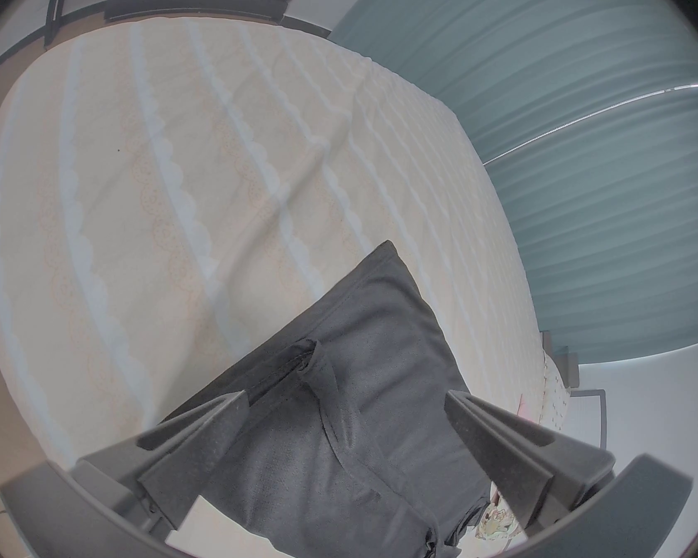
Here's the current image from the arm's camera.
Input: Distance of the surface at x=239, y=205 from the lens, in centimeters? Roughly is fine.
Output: 15 cm, roughly.
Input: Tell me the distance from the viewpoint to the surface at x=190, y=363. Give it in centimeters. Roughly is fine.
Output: 11 cm from the camera.
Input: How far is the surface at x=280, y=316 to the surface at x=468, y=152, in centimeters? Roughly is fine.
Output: Close to 98 cm.
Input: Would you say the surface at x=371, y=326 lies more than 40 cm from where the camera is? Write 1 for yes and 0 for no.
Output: 0
